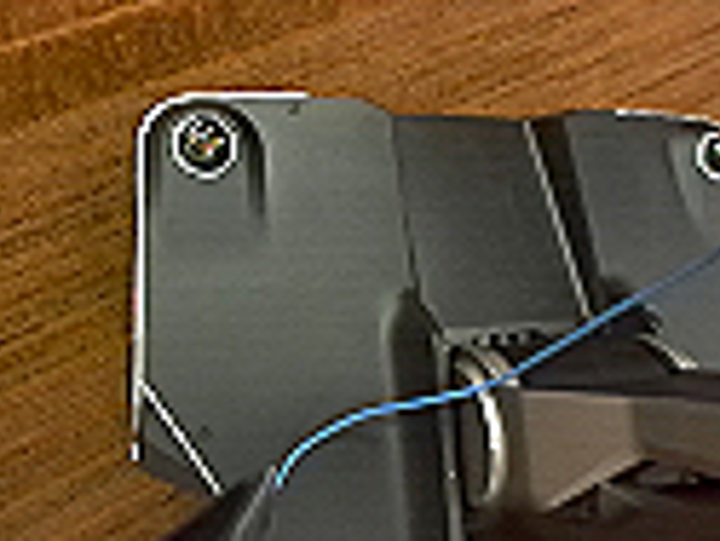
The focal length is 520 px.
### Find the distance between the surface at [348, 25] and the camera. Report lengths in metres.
Looks like 0.81 metres.

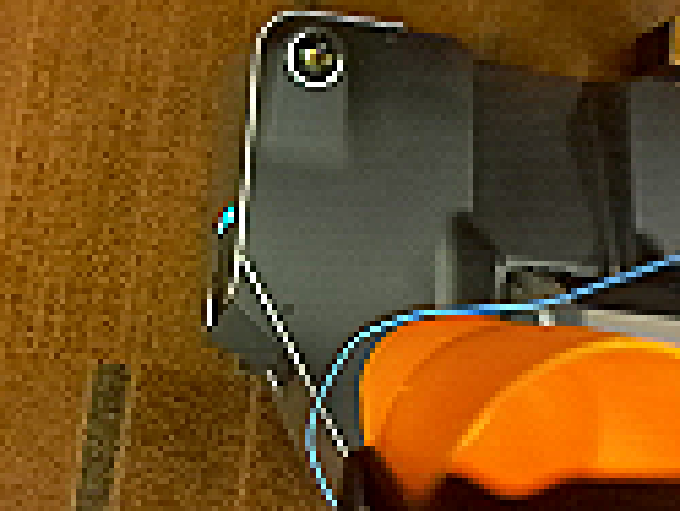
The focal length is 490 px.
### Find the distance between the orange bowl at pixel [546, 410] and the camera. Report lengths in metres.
Looks like 0.17 metres.

